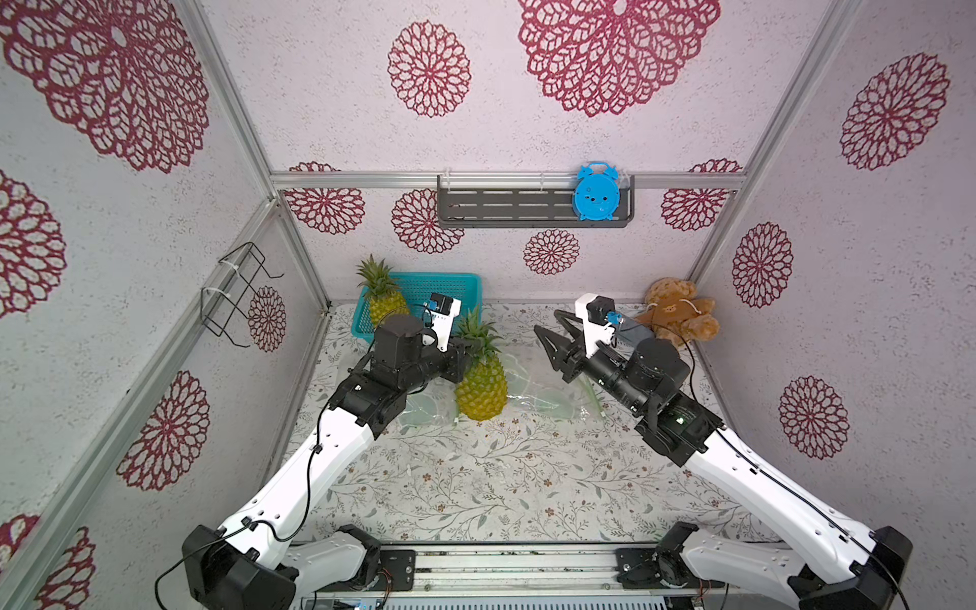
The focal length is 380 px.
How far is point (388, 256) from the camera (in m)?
1.138
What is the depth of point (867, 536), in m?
0.405
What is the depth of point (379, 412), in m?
0.509
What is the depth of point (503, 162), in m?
0.931
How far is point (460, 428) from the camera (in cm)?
95.8
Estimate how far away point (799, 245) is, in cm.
82.6
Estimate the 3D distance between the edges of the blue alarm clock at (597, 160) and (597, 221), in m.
0.163
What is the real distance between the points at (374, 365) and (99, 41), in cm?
61.4
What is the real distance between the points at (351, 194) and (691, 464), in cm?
96.5
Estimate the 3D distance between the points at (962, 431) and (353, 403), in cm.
86.4
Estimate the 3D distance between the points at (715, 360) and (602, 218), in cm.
57.8
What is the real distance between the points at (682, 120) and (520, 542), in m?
0.999
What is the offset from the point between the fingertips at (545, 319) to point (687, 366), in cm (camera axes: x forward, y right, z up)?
-16.1, 15.5, -6.8
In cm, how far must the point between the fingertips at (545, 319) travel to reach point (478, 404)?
23.6
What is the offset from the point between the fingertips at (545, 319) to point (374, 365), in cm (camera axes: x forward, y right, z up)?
-9.1, -26.1, -7.1
